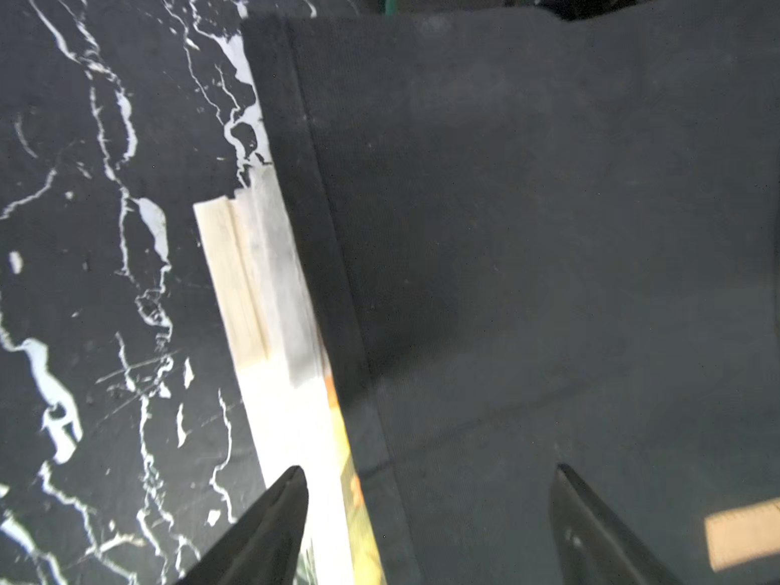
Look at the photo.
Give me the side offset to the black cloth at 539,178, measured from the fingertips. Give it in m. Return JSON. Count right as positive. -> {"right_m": 0.046}
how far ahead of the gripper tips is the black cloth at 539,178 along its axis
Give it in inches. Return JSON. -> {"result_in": 3.4}
